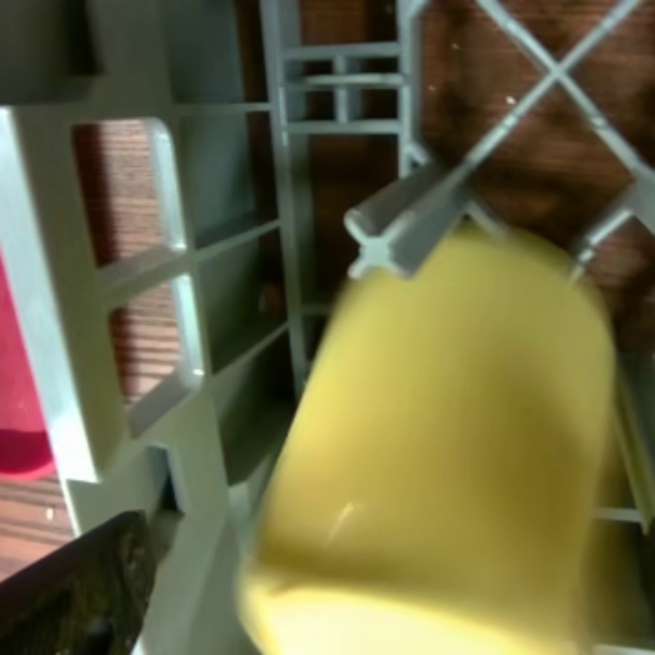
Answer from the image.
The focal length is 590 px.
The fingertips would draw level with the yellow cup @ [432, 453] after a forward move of 0.7 inches.
